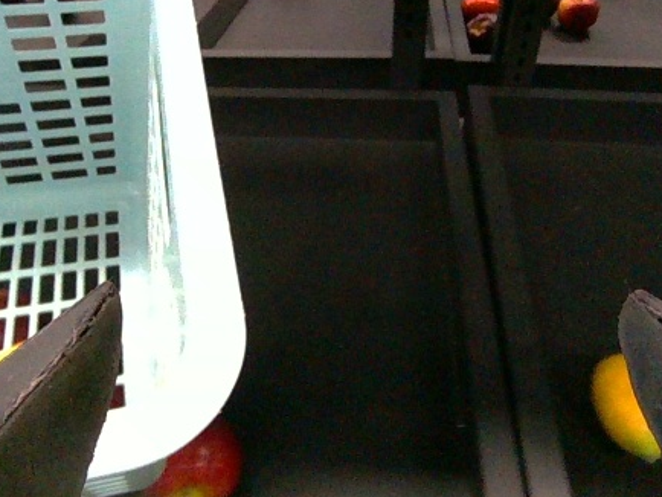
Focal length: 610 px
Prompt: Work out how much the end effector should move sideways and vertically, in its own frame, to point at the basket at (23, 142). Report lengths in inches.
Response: left: 8.2 in and down: 4.6 in

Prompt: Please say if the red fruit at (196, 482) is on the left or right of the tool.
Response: left

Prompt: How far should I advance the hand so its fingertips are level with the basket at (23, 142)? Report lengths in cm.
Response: 28.7 cm

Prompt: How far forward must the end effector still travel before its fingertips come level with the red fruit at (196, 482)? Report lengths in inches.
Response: 6.4 in

